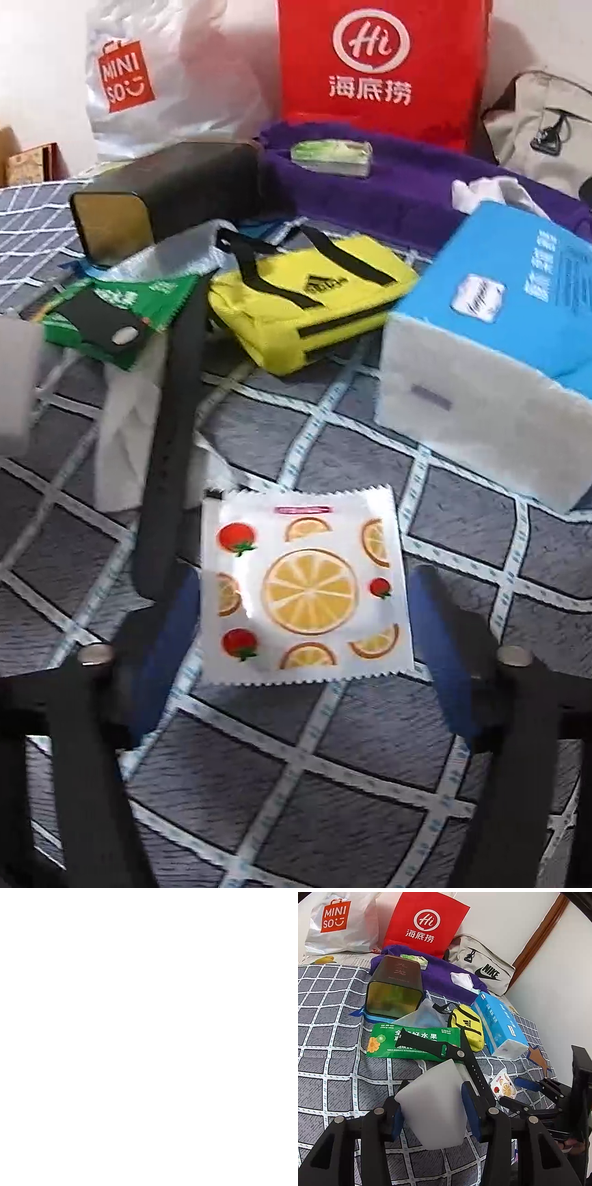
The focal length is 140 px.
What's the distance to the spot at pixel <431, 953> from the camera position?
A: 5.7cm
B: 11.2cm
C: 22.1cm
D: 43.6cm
D: 43.6cm
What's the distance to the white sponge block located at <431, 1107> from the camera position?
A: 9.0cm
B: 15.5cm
A: 9.0cm
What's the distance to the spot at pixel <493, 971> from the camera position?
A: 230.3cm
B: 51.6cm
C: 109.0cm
B: 51.6cm
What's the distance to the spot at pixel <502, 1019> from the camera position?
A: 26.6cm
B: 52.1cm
A: 26.6cm
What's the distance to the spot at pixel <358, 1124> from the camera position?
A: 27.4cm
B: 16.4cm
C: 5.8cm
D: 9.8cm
C: 5.8cm
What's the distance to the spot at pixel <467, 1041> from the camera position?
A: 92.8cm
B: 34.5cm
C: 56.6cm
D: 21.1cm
D: 21.1cm
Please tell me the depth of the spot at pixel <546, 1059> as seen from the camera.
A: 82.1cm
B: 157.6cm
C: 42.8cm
C: 42.8cm
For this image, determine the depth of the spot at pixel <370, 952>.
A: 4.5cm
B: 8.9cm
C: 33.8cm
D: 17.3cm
C: 33.8cm
